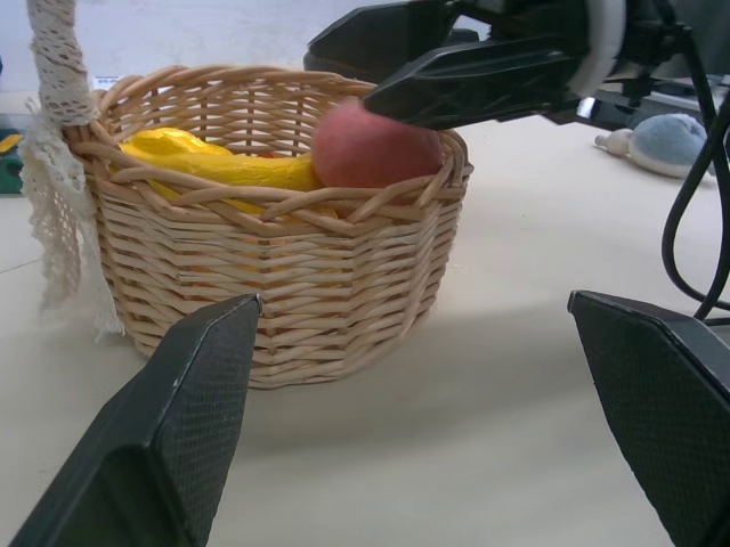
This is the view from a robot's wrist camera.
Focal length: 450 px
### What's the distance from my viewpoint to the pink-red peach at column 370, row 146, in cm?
19.5

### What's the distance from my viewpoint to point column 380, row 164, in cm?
19.6

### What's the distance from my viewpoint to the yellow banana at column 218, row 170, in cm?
19.9

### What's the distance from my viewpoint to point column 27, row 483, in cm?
17.1

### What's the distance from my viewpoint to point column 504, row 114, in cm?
16.1

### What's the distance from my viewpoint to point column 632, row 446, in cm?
7.9

